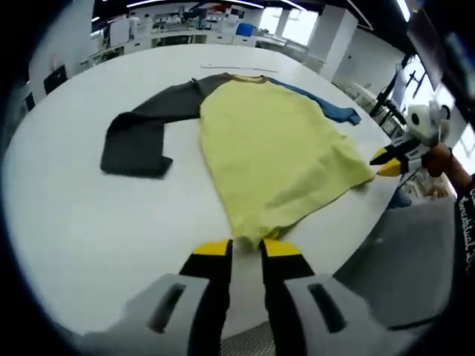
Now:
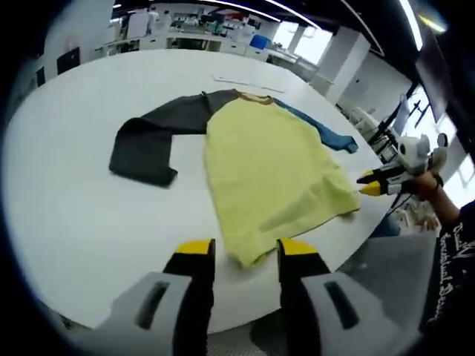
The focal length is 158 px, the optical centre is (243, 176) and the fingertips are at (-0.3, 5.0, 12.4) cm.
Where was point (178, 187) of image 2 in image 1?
[175, 175]
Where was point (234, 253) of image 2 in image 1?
[242, 237]
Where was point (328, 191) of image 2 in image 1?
[339, 161]
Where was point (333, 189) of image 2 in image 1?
[344, 159]
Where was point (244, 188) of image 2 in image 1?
[246, 167]
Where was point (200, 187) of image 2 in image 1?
[198, 172]
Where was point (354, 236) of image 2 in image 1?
[370, 210]
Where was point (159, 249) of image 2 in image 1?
[163, 245]
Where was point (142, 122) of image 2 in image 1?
[132, 116]
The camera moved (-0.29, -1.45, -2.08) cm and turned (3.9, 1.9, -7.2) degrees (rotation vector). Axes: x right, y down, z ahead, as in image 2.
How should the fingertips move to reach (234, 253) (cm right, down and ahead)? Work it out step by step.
Match in image 1: (242, 237)
Lens distortion: small
Corrected for the turn = (242, 237) rotated by (-3.9, -1.9, 7.2) degrees = (228, 249)
Shift in x = 228 - 234 = -6 px, too small to triangulate
Depth ≈ 16.6 cm
Right of the camera ≈ -1.1 cm
Down from the camera ≈ 9.0 cm
Offset = (right, down, depth) - fingertips = (-1.1, 9.0, 16.6) - (-0.3, 5.0, 12.4) = (-0.8, 4.0, 4.2) cm
Would closing now pinch that exact spot? no
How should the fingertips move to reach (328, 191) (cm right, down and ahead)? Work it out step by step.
Match in image 1: (339, 161)
Lens distortion: too large to triangulate
Depth ≈ 26.4 cm
Right of the camera ≈ 15.8 cm
Down from the camera ≈ 2.9 cm
Offset = (right, down, depth) - fingertips = (15.8, 2.9, 26.4) - (-0.3, 5.0, 12.4) = (16.1, -2.1, 14.0) cm
Would closing now pinch that exact spot? no
